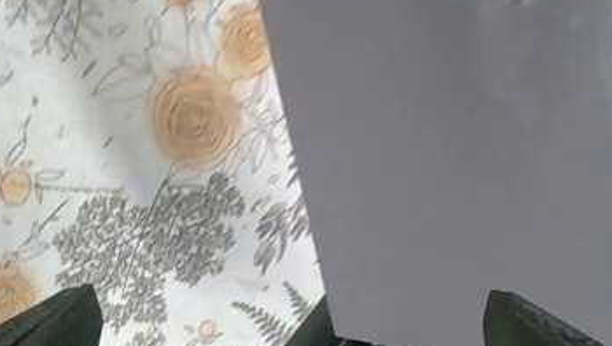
### What is the depth value of the surface at (x=97, y=187)? No need to be exact.
approx. 0.29 meters

### How far does the camera sit from the surface at (x=236, y=117)? No need to be exact.
approx. 0.32 meters

### Tell me the distance from the viewpoint to the surface at (x=593, y=151). No need to be exact.
approx. 0.17 meters

### Give the 3D distance separating the surface at (x=429, y=247) and the surface at (x=593, y=151). No need to be exact.
approx. 0.06 meters

